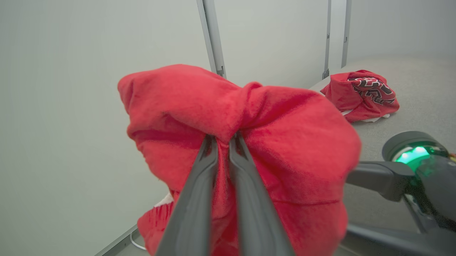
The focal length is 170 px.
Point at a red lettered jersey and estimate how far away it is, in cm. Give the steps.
Position in the image: (361, 92)
Opposite edges: (355, 71), (363, 121)
Size in pixels = √((363 − 355)² + (121 − 71)²) = 51 px
True size ≈ 12.2 cm
Distance = focal length × true size ÷ size in pixels = 170 × 12.2 ÷ 51 = 40.7 cm
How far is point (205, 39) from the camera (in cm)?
65.8
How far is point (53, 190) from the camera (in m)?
0.445
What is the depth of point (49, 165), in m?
0.429
